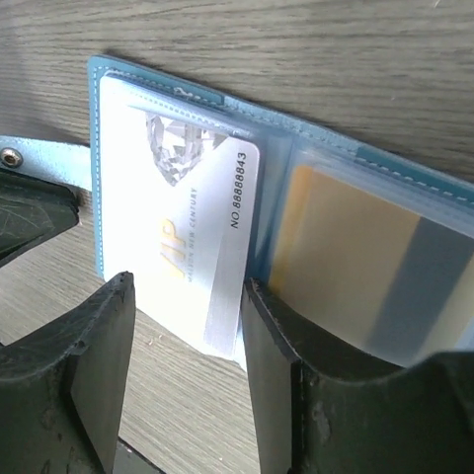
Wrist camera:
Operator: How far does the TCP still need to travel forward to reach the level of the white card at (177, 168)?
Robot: 27mm
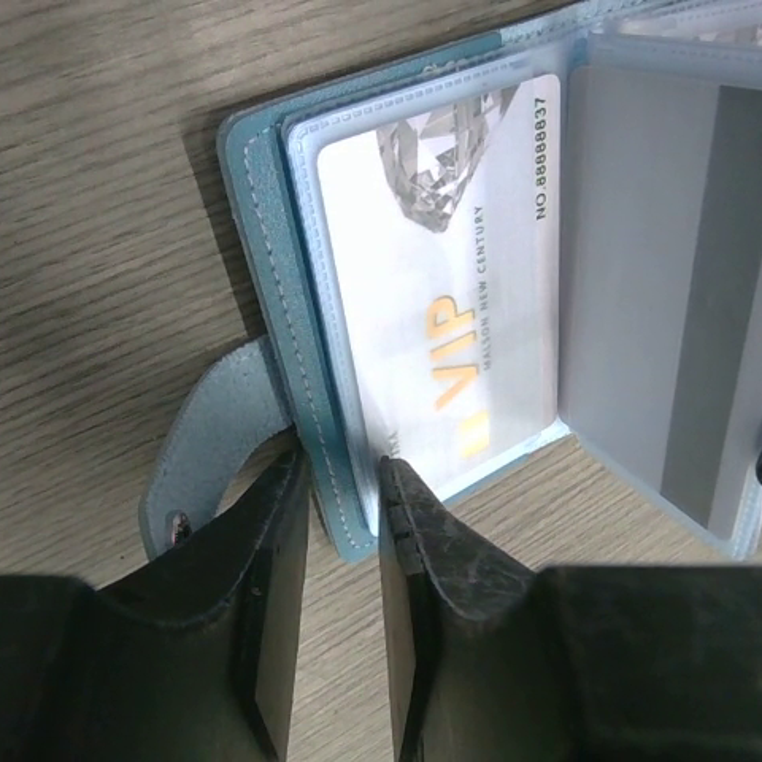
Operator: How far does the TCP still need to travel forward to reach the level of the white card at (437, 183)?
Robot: 26mm
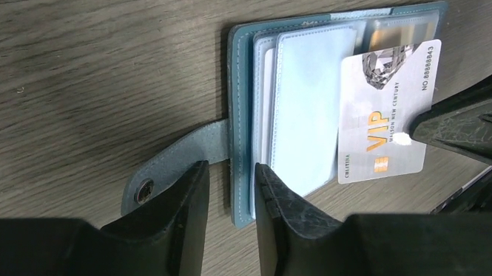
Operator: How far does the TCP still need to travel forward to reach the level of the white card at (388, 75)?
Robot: 52mm
